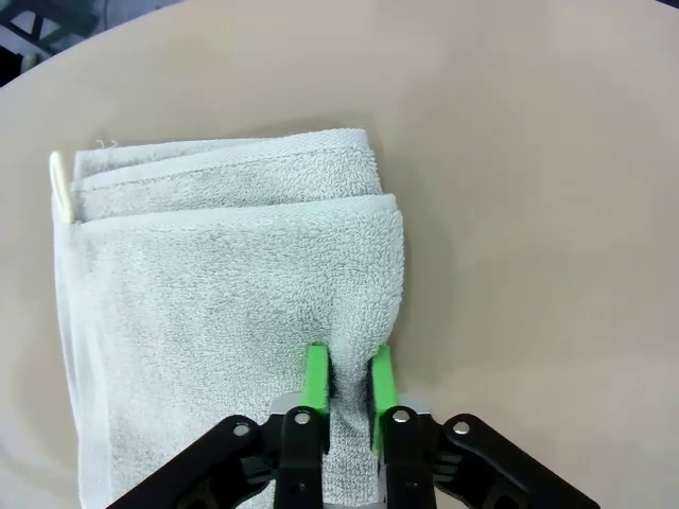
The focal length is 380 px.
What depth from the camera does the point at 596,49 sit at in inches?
5.04

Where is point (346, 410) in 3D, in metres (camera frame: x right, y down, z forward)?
(0.002, 0.058, 0.143)

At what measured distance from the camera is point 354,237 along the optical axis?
130mm

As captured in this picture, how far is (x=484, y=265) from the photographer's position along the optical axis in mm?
149

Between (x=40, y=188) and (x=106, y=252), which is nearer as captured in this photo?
(x=106, y=252)

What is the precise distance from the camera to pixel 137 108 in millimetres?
167

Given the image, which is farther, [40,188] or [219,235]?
[40,188]

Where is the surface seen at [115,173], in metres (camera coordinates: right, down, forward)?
(-0.102, -0.040, 0.150)

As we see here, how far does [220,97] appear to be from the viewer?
0.16 m

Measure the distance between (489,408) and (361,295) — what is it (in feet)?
0.28

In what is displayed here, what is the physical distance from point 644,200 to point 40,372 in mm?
370

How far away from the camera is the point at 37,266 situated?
19.1 cm

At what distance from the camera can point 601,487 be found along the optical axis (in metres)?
0.15

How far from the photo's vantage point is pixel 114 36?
0.17 metres

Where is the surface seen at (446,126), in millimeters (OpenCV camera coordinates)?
(42, -55, 145)

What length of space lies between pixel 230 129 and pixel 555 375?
182 millimetres

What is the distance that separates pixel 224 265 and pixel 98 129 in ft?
0.39

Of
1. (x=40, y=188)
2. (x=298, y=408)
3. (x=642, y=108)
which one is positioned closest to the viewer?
(x=298, y=408)

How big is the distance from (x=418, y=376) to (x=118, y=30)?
24.3cm

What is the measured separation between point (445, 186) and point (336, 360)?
80 mm

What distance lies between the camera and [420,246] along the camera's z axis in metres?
0.15

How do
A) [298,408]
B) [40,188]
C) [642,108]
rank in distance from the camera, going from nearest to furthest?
[298,408] → [642,108] → [40,188]
